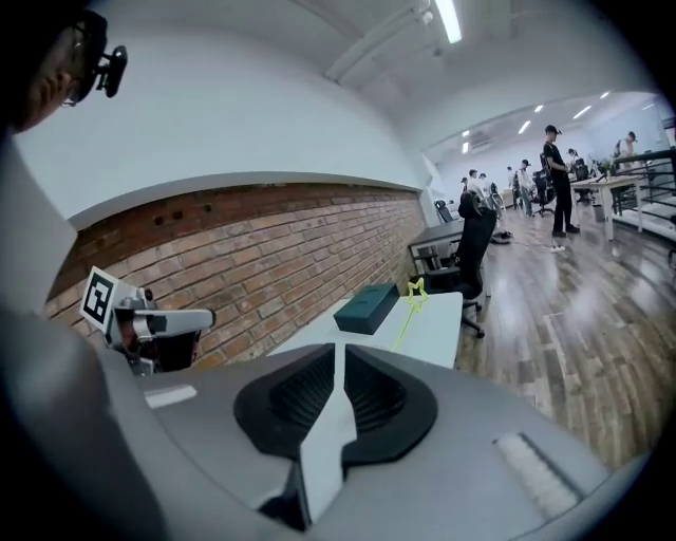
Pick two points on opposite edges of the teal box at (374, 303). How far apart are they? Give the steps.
Real size: about 25.4 cm
Edges: (345, 331), (395, 285)
Size in pixels = sqrt((395 - 345)^2 + (331 - 285)^2) = 68 px
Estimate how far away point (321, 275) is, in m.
0.827
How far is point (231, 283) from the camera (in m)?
0.522
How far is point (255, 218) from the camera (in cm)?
62.5
